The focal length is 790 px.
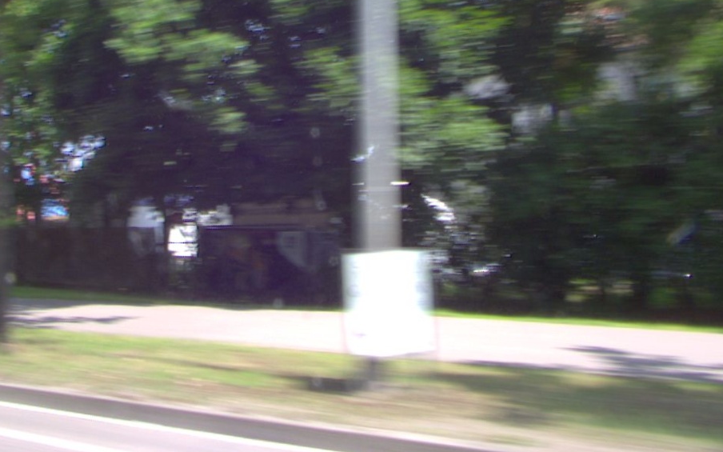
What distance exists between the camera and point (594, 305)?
56.0 ft

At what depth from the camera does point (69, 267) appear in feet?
80.0

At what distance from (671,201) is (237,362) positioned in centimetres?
955

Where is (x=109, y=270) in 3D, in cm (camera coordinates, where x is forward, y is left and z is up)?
(2358, 782, -130)

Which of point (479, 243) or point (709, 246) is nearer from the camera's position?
point (709, 246)

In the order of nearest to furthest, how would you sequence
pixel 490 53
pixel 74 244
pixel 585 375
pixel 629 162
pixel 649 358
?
1. pixel 585 375
2. pixel 649 358
3. pixel 629 162
4. pixel 490 53
5. pixel 74 244

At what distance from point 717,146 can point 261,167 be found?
7.67m

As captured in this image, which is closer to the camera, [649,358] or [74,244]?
[649,358]

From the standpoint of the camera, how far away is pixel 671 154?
48.3 ft

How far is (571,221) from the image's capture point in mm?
15104

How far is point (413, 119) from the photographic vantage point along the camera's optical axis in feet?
40.6

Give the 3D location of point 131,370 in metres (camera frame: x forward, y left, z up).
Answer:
(7.29, 2.21, -1.33)

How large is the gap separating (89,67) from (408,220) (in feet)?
25.2

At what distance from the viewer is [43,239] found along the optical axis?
974 inches

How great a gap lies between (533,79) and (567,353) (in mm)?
7783

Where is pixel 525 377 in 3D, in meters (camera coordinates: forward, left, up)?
(7.63, -1.50, -1.36)

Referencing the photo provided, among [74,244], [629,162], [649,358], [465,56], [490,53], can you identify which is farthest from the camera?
[74,244]

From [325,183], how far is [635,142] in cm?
560

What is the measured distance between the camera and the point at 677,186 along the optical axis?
46.2 feet

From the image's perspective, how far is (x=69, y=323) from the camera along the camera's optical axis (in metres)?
10.9

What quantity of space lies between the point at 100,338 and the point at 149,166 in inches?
201

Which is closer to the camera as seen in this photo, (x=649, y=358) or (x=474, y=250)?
(x=649, y=358)

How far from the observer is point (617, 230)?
14960mm
